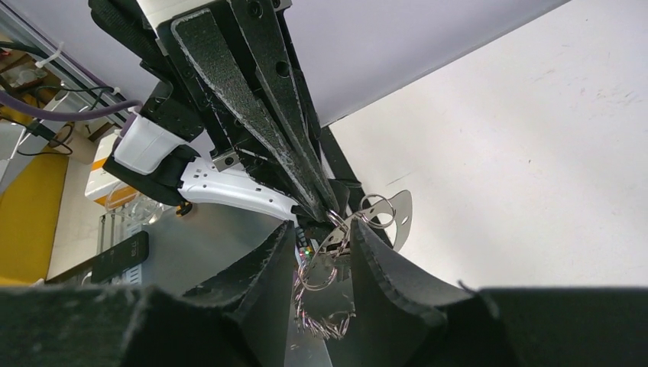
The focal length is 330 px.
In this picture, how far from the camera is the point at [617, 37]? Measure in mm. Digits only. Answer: 619
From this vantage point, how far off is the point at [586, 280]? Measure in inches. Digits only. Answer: 17.5
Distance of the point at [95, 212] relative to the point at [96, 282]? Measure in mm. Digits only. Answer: 1609
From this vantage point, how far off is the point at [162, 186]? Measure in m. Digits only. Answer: 0.486
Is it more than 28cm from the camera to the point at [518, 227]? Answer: Yes.
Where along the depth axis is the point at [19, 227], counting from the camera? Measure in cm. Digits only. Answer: 187.4
